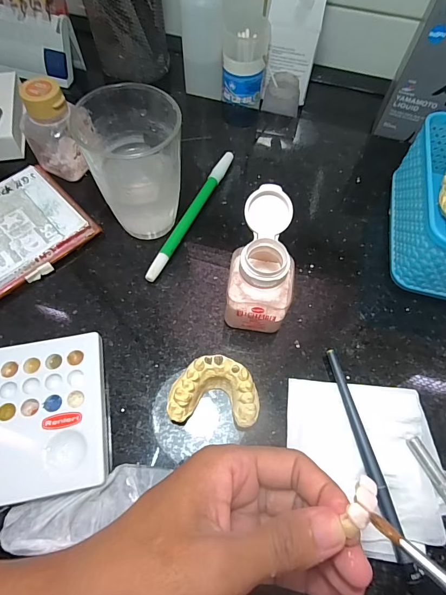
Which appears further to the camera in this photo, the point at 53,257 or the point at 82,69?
the point at 82,69

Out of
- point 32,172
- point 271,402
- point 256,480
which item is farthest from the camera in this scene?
point 32,172

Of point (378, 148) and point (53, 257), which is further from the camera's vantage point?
point (378, 148)

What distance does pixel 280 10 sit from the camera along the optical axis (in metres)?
0.324

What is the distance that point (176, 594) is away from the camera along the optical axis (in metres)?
0.128

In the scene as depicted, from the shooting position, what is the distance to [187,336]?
255mm

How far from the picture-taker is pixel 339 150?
34.6 centimetres

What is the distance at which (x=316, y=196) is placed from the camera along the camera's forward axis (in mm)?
318

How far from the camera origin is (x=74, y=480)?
0.663 ft

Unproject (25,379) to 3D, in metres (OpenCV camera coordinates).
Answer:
(-0.126, 0.052, 0.227)

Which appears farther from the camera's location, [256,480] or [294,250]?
[294,250]

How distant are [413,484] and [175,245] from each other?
0.741 feet

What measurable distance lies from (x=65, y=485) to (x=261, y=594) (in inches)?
4.78

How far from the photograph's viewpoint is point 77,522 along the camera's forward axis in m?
0.199

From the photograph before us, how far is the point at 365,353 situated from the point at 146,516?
0.176m

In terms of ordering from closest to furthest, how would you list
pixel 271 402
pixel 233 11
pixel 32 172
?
pixel 271 402 → pixel 32 172 → pixel 233 11

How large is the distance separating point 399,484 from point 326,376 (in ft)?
0.242

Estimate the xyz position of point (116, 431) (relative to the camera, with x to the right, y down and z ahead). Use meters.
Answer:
(-0.067, 0.084, 0.224)

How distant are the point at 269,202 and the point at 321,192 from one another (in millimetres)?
122

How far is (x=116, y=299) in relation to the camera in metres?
0.266

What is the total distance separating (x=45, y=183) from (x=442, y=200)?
32.8 centimetres

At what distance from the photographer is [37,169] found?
0.306 m

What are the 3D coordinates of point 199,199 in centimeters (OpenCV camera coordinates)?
(-2.0, -8.3, 30.3)
